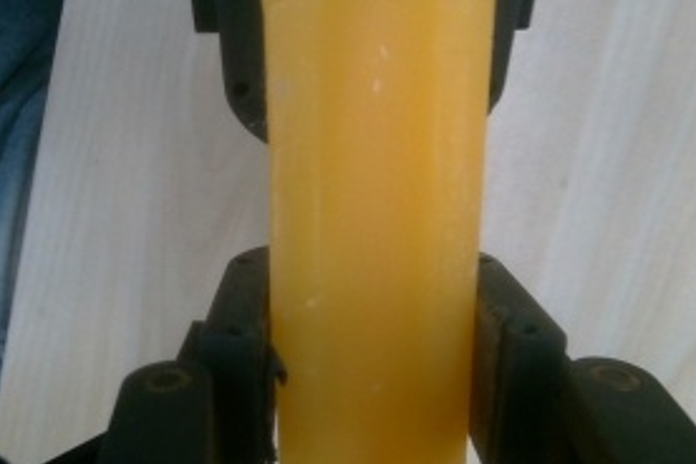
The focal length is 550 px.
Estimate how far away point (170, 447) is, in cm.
5.6
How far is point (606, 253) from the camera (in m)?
0.213
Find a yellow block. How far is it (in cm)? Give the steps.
Position in the image: (374, 253)
Edges: (271, 252), (477, 252)
Size in pixels = 477 - 271 = 206 px
True size ≈ 2.8 cm
Distance from the camera = focal length × true size / size in pixels = 550 × 2.8 / 206 = 7.5 cm
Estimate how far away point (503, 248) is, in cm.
21.1
